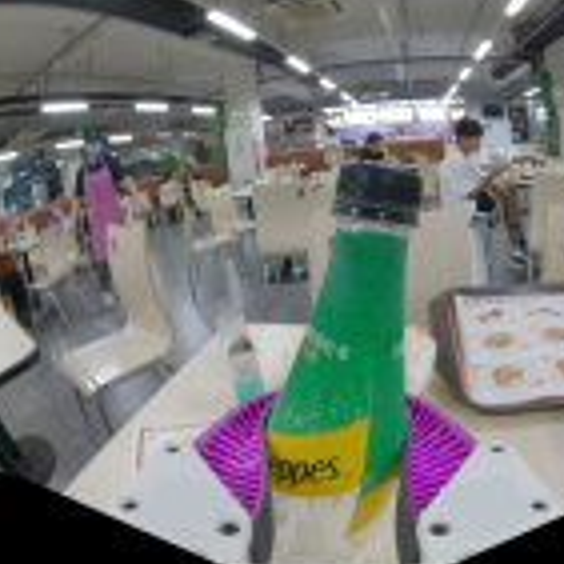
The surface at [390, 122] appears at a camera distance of 6.4 m.
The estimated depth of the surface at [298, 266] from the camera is 3.1 m.
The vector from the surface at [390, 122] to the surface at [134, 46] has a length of 5.2 m.
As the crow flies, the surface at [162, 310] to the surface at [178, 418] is 0.8 m.
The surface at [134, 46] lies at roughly 4.3 m from the camera.
